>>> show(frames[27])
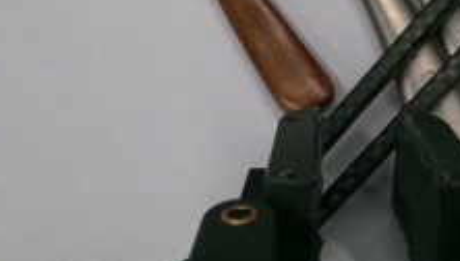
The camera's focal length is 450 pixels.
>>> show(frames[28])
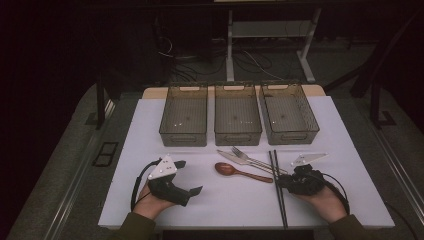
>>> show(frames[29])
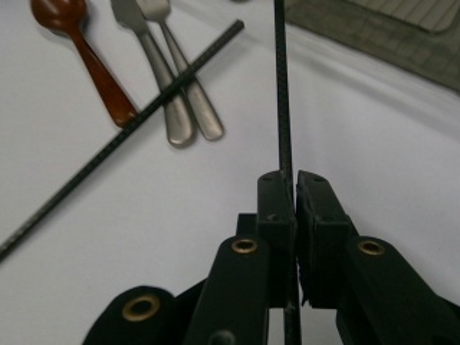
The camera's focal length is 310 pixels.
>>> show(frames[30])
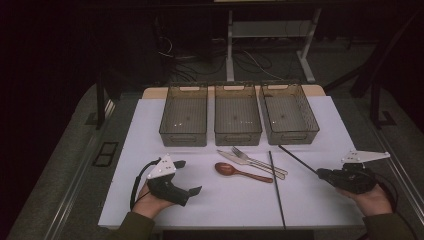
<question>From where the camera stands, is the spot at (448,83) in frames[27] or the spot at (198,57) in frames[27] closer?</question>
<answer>The spot at (448,83) in frames[27].</answer>
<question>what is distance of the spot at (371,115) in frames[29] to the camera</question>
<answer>About 17.1 cm.</answer>
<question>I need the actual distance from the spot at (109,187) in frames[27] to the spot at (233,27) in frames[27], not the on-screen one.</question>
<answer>About 5.8 cm.</answer>
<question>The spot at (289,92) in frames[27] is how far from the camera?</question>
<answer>About 12.1 cm.</answer>
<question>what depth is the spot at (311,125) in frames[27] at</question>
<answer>About 9.0 cm.</answer>
